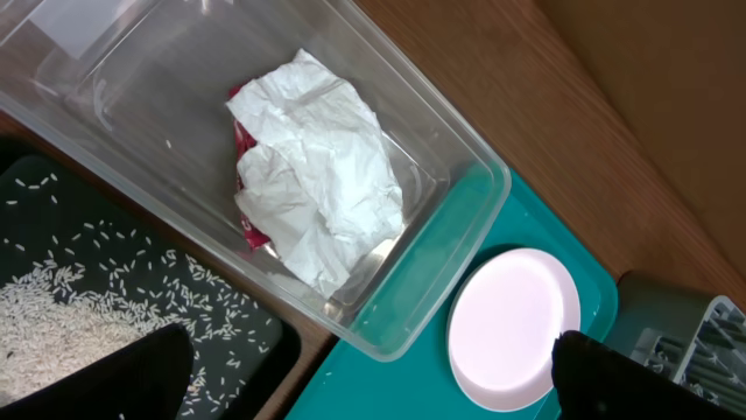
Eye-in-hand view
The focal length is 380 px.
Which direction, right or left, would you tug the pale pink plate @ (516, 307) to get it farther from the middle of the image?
right
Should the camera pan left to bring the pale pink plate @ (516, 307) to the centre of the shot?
no
